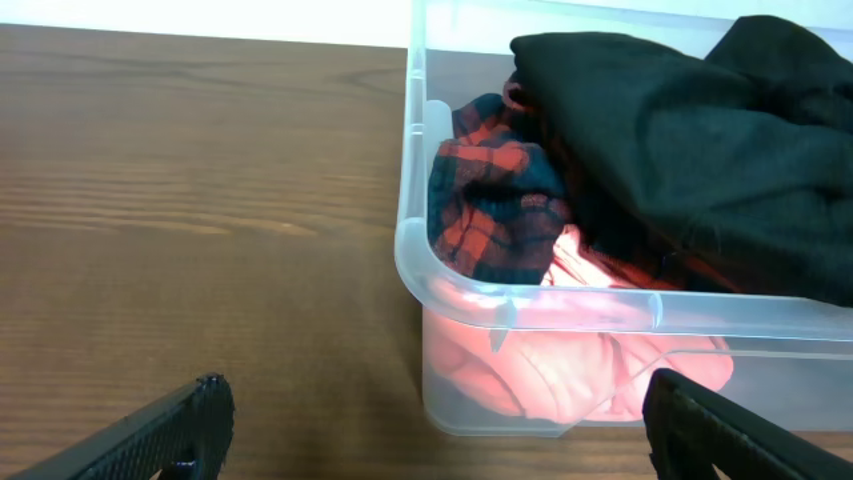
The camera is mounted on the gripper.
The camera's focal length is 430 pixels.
How much up or down, in end-effector terms, separates the jaws' aim from the black garment at pixel 729,175 in metres? Positive means down.

-0.026

How much up or down, in end-effector terms, separates the jaws' aim from the plaid shirt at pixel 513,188 in metres? Use signs: + is down.

-0.004

How far must you still advance to be level with the plaid shirt in metres?

0.124

